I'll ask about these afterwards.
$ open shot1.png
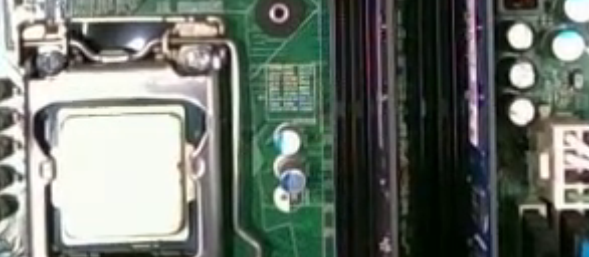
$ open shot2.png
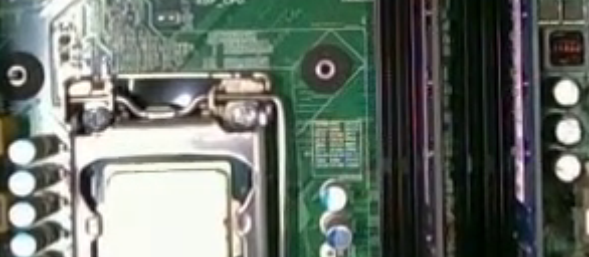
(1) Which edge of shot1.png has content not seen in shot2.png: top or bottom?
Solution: bottom
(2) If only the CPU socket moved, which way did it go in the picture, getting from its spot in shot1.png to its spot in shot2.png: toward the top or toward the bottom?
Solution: toward the bottom
